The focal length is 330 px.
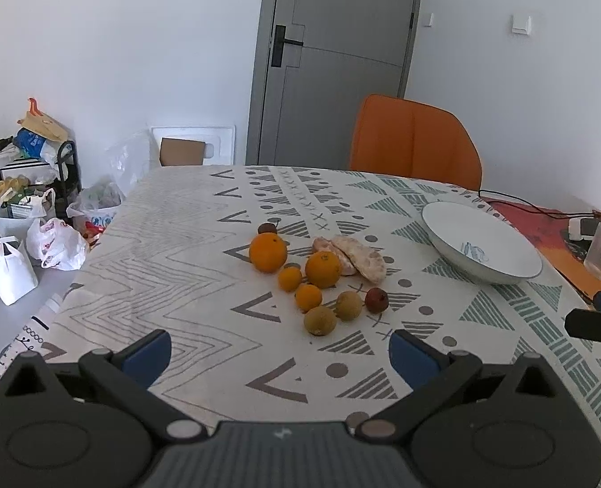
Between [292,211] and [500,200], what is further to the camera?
[500,200]

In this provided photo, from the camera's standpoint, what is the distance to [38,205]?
1201 mm

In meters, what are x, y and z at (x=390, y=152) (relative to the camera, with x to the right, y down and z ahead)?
(0.262, -0.264, 0.913)

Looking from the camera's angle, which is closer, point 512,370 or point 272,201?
point 512,370

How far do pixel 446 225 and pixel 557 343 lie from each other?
25.5 centimetres

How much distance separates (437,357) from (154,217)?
40.7 centimetres

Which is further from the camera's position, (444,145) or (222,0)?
(222,0)

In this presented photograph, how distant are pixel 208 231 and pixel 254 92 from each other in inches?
57.74

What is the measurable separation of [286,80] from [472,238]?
147.4 cm

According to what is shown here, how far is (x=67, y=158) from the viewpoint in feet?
4.718

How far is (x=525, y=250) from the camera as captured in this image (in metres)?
0.440

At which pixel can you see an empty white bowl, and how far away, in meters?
(480, 243), 0.481 meters

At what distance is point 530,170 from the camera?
98.3 cm

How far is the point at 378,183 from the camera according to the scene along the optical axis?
64.1 centimetres

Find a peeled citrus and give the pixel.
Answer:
(364,256)

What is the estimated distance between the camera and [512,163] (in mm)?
1068

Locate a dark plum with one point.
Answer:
(267, 229)

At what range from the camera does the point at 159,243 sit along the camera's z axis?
1.204 ft

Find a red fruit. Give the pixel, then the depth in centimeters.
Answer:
(376, 301), 31.6 centimeters

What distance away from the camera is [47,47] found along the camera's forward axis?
1161 mm

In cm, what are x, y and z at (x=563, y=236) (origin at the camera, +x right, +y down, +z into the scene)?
(66.9, -2.6, 64.4)

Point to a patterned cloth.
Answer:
(179,259)

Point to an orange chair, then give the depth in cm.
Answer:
(412, 148), 96.4 cm
